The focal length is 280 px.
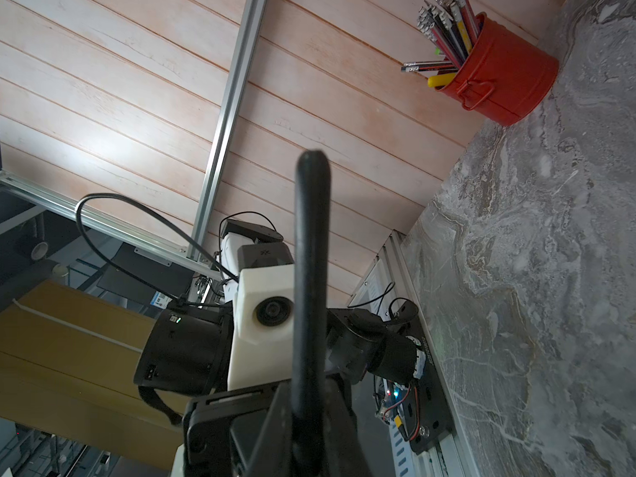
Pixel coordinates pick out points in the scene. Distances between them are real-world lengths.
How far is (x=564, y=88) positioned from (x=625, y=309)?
0.871 feet

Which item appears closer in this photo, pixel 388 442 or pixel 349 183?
pixel 388 442

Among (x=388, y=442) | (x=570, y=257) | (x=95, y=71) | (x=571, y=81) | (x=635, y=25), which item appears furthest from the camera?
(x=95, y=71)

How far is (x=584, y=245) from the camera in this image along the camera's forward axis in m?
0.264

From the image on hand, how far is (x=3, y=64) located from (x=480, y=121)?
98.1cm

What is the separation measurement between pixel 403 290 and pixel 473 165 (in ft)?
0.779

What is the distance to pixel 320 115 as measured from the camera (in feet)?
1.858

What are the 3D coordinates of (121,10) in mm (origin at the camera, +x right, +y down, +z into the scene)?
(-368, -397, 511)

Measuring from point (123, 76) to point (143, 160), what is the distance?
0.527 ft

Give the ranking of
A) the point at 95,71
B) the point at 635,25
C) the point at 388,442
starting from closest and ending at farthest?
1. the point at 635,25
2. the point at 388,442
3. the point at 95,71

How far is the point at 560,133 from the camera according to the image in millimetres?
333

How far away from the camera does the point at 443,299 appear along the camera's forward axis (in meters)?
0.423

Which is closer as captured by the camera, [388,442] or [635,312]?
[635,312]

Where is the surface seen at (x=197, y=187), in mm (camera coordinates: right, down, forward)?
(-287, -112, 655)

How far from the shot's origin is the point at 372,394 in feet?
1.647

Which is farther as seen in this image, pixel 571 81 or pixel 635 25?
pixel 571 81

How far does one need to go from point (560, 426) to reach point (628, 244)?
147mm

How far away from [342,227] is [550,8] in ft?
1.588

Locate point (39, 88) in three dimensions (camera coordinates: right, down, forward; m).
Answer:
(-0.602, -0.302, 0.585)

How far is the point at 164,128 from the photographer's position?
0.600 metres

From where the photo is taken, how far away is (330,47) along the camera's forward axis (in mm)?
513

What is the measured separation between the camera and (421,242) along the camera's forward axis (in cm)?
53.7

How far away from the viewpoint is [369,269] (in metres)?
0.718
